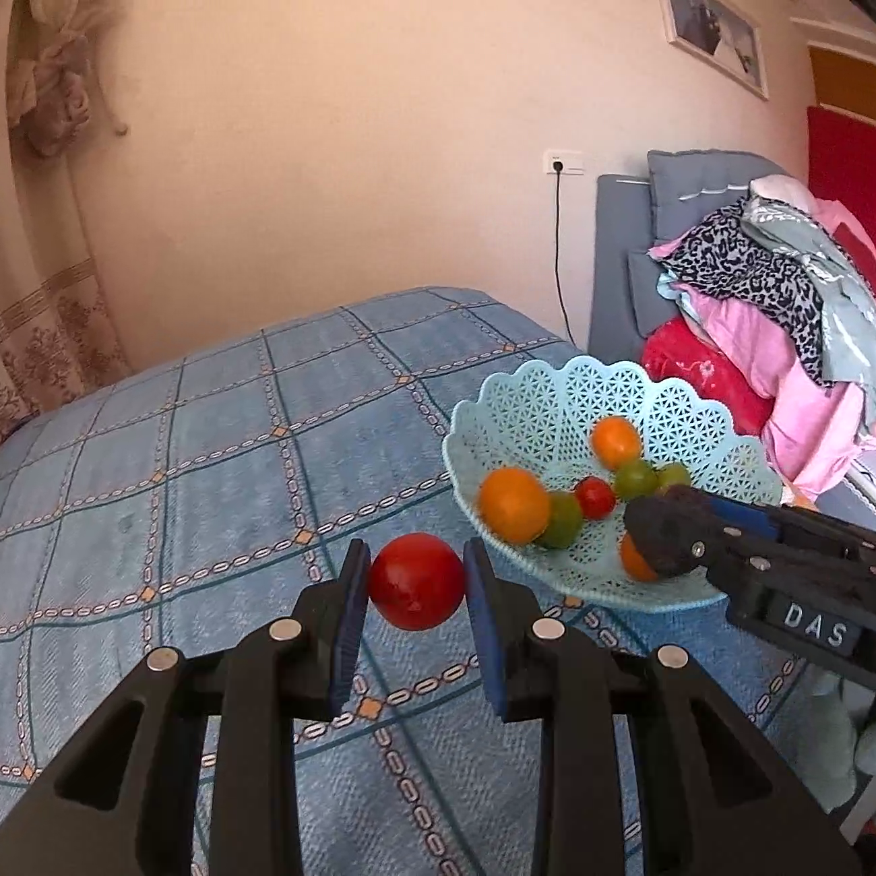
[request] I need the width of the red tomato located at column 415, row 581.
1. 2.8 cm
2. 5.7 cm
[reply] 1
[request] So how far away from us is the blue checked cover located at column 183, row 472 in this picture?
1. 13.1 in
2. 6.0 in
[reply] 1
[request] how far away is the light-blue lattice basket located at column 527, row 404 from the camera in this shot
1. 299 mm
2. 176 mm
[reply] 1
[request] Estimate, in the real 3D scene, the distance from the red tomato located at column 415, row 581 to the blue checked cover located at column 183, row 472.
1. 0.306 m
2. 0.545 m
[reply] 1
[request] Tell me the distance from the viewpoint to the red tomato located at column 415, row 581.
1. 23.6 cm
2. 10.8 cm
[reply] 2
